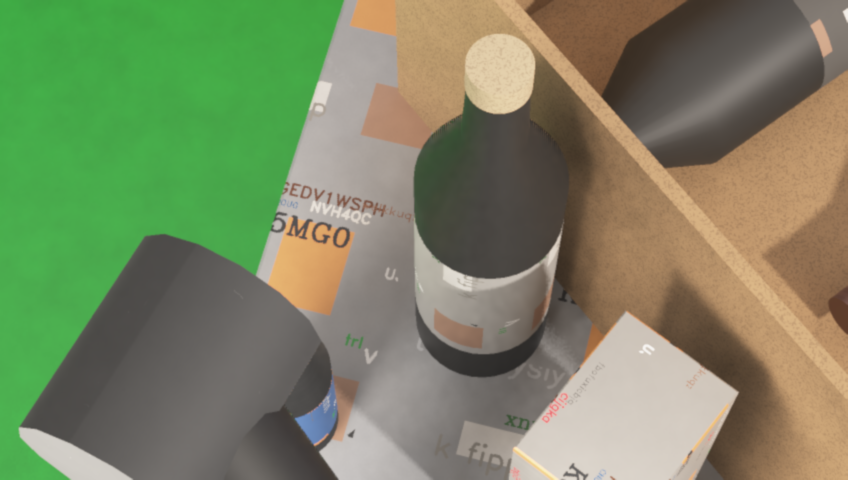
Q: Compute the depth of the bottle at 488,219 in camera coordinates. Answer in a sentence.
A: It's 845 mm away.
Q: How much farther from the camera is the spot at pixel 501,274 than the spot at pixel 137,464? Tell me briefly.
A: Looks like 307 mm.
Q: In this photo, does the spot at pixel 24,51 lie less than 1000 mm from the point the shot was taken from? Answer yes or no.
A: No.
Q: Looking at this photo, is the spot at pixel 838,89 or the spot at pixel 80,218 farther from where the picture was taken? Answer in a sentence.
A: The spot at pixel 80,218 is the more distant one.
